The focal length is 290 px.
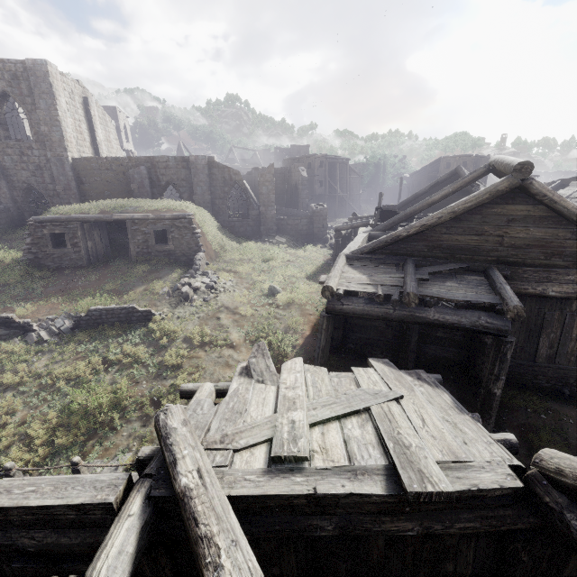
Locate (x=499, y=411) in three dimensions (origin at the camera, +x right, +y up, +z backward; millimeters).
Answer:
(6299, -3682, -8633)

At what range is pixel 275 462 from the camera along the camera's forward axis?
365 centimetres

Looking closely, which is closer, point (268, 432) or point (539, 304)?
point (268, 432)

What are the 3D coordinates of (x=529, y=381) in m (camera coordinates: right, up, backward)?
(7.54, -2.92, -9.02)

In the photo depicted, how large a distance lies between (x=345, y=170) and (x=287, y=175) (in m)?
16.4

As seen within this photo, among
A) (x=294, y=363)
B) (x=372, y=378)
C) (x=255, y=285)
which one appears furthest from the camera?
(x=255, y=285)

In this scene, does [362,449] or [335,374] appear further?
[335,374]

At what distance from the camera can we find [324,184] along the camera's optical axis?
45625mm

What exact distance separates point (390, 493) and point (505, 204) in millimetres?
8163

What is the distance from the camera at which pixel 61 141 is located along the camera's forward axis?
21.0 m

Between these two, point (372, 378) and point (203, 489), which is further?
point (372, 378)

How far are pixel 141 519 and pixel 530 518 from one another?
4413mm

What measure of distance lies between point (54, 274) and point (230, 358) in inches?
480

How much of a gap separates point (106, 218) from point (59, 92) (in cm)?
1287

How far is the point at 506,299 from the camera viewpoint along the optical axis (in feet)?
23.0

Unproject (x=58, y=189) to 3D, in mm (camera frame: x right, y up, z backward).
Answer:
(-17516, 7507, -21938)

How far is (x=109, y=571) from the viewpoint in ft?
8.59

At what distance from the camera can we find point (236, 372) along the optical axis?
249 inches

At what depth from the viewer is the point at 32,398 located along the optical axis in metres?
9.07

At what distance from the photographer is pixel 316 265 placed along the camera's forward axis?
64.5 ft

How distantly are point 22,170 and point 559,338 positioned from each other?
106 feet

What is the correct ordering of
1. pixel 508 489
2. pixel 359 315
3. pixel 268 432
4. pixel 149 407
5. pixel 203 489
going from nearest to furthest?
pixel 203 489
pixel 508 489
pixel 268 432
pixel 359 315
pixel 149 407

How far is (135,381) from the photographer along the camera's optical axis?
970cm
